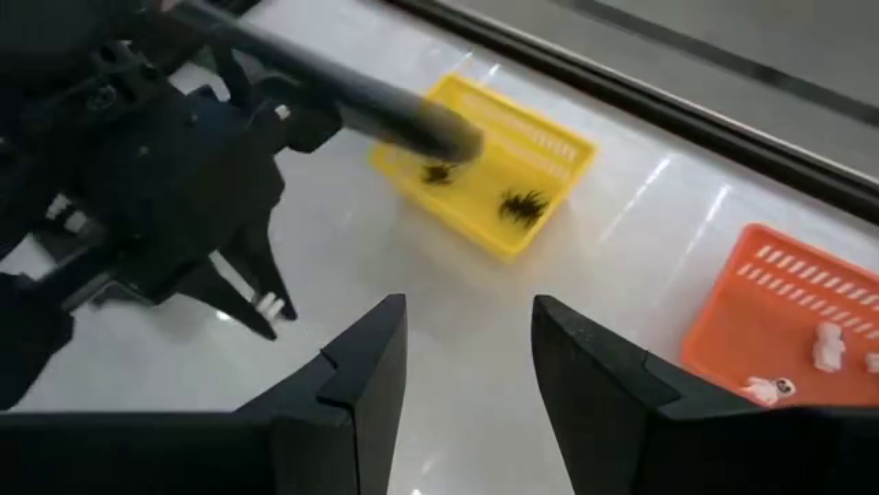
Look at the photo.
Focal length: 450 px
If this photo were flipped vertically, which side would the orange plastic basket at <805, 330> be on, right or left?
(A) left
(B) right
(B) right
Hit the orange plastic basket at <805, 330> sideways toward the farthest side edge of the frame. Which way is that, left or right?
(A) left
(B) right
(A) left
